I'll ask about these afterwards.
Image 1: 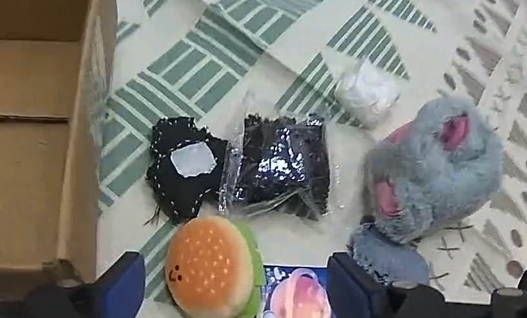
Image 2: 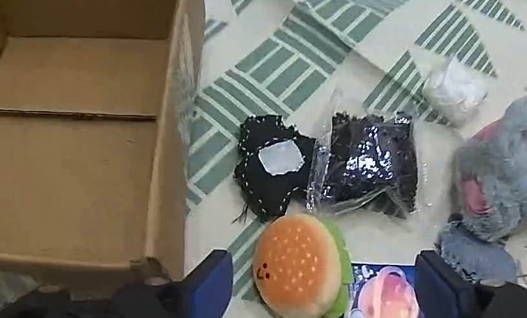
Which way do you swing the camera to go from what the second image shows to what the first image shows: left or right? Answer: right
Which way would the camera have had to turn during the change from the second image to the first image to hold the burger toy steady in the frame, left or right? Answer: left
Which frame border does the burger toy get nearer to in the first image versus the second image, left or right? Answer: left
